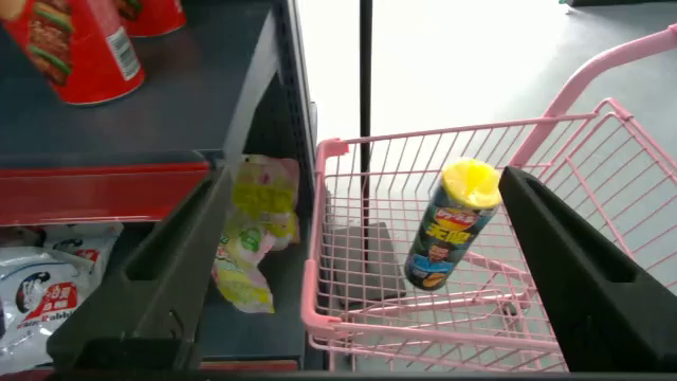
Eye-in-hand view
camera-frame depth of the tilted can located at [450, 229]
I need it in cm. Estimated at 40.7 centimetres.
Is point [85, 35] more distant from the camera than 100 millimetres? yes
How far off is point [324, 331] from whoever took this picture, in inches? Depth: 13.6 inches.
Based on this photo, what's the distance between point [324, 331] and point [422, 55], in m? It's about 2.248 metres.
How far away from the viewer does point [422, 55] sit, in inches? Point [422, 55] sits about 89.0 inches away.
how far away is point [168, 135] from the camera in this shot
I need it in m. That's 0.236 metres.
